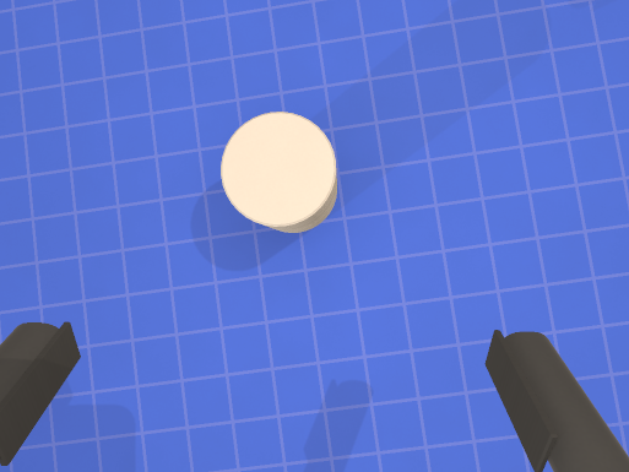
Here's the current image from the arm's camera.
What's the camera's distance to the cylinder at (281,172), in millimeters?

144

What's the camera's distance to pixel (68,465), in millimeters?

193

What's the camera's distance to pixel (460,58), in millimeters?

189

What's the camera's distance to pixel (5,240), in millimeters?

199

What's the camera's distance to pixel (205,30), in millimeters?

197

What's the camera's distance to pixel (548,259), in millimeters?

183

